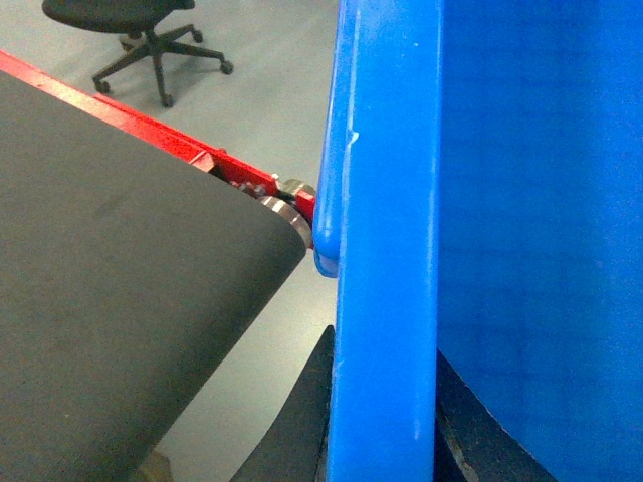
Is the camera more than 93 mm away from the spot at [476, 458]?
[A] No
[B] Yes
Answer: A
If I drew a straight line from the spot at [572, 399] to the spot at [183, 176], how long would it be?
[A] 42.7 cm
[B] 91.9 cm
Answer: A
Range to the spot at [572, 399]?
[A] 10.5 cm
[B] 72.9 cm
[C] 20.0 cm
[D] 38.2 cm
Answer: C
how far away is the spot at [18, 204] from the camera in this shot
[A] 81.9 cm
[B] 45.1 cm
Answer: B
